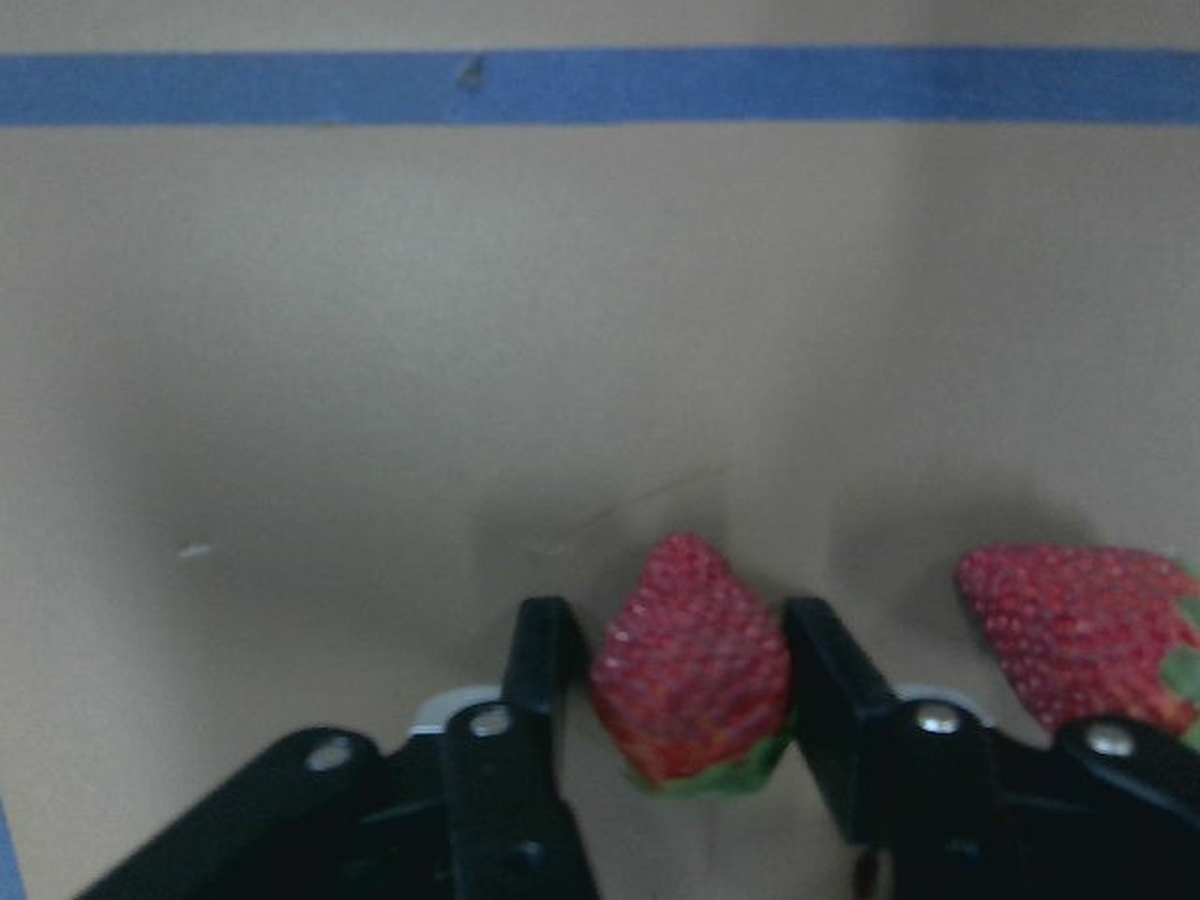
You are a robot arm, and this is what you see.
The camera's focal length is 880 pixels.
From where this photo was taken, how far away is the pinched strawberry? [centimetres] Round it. It's roughly 13cm from the lens.
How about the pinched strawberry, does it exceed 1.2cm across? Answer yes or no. yes
